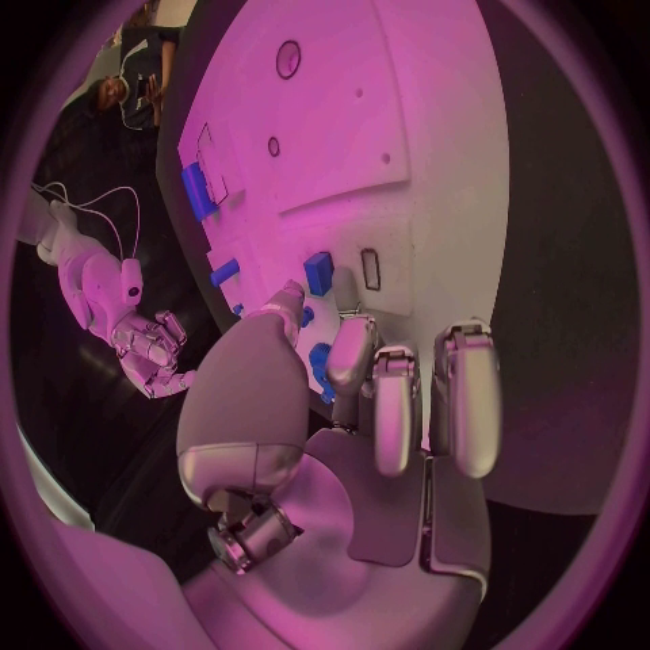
Need to know the nearer one: pixel (x=335, y=174) or pixel (x=266, y=287). -> pixel (x=335, y=174)
At which pixel can you see any board, and how far away, in centimetres? -> (x=406, y=163), 7.9 cm
How far from the blue block at (x=320, y=271) is pixel (x=423, y=297)? Measure in centimetres. -> about 7.5 cm
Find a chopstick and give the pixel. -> No chopstick in view, so I can't say.
